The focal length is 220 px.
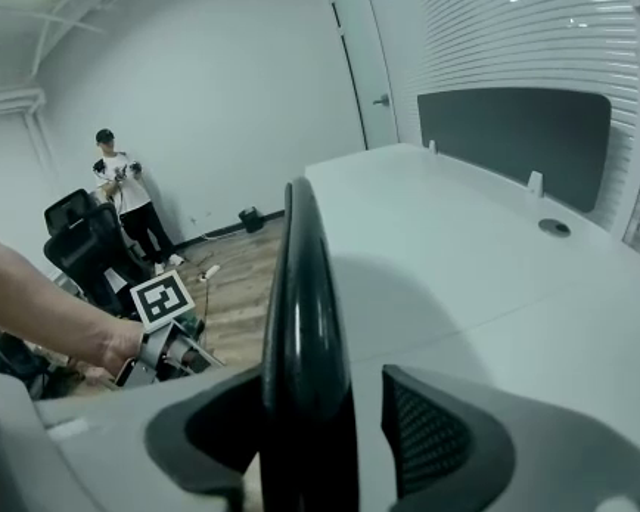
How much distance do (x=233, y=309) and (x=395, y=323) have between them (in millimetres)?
1505

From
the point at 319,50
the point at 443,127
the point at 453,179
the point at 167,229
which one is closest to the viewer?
the point at 453,179

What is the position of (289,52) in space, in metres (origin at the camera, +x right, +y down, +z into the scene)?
(-0.299, -1.939, 1.672)

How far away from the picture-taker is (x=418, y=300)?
0.286 metres

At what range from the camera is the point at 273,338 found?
0.309 feet

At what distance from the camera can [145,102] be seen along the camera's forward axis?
178.5cm

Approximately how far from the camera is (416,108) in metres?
0.900

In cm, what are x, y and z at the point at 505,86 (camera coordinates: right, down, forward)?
(48.5, -44.9, 39.2)

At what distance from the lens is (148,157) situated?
211.2 centimetres

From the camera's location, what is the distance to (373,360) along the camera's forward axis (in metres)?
0.235

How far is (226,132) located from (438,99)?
2.113m

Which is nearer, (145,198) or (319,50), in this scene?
(319,50)

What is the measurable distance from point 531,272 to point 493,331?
0.131 m

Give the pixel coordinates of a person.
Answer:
(117, 182)

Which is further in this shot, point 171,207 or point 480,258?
point 171,207

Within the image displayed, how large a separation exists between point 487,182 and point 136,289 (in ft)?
2.544

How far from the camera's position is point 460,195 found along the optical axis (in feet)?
1.592

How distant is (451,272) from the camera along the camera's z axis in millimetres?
305
